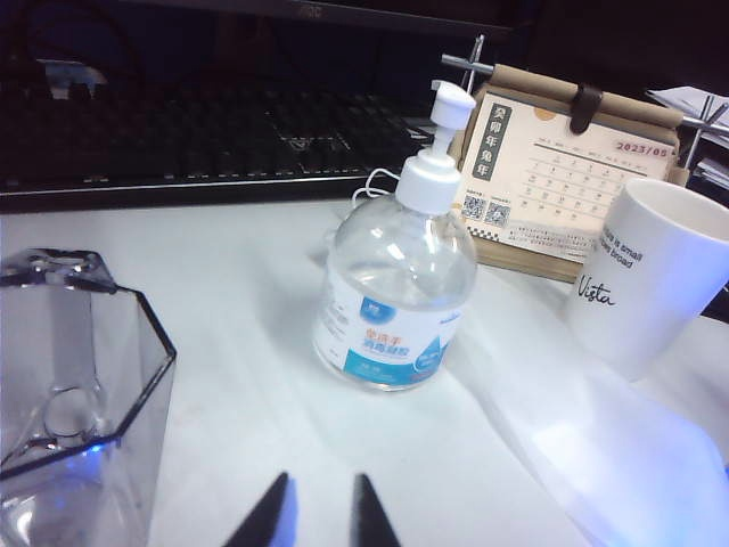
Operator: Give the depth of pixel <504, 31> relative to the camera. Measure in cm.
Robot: 64.3 centimetres
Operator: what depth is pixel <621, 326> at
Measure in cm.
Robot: 34.5 centimetres
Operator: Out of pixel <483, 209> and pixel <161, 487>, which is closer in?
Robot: pixel <161, 487>
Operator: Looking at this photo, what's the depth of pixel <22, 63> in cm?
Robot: 43.5 centimetres
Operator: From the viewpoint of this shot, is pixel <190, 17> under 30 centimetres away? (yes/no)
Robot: no
